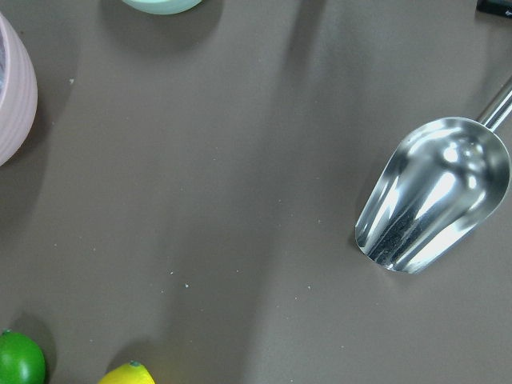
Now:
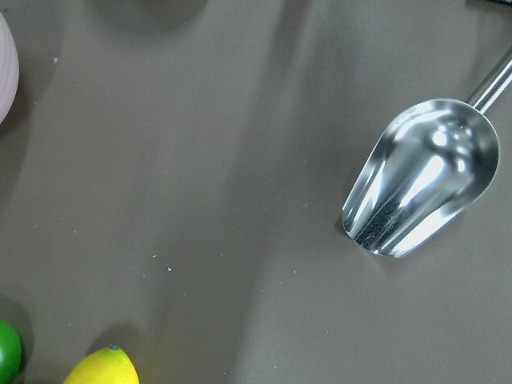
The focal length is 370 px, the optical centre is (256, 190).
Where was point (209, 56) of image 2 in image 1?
[221, 75]
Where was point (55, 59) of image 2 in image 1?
[71, 80]
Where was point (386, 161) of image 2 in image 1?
[399, 175]
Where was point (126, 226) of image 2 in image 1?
[143, 244]
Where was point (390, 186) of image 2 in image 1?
[403, 200]
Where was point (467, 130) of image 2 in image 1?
[478, 146]
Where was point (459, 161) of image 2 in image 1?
[470, 177]
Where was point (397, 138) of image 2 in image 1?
[409, 154]
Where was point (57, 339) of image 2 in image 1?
[78, 354]
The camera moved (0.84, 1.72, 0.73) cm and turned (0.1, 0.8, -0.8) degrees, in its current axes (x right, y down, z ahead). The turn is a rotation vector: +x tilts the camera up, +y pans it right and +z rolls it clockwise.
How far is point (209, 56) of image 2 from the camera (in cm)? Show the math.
In image 1: (221, 75)
Lens distortion: small
Corrected for the turn = (221, 75) rotated by (-0.1, -0.8, 0.8) degrees = (217, 75)
Disparity in y = 75 - 56 = 19 px
Pixels from centre = 75 - 190 = -115 px
Depth = (focal length * move down - pixels from centre * move ahead) / disparity = (370 * 1.72 - (-115) * 0.73) / 19 = (636.4 - (-83.95)) / 19 = 720.35 / 19 = 37.9 cm
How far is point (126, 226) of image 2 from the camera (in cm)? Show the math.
In image 1: (143, 244)
Lens distortion: small
Corrected for the turn = (143, 244) rotated by (-0.1, -0.8, 0.8) degrees = (137, 243)
Disparity in y = 243 - 226 = 17 px
Pixels from centre = 243 - 190 = 53 px
Depth = (focal length * move down - pixels from centre * move ahead) / disparity = (370 * 1.72 - 53 * 0.73) / 17 = (636.4 - 38.69) / 17 = 597.71 / 17 = 35.2 cm
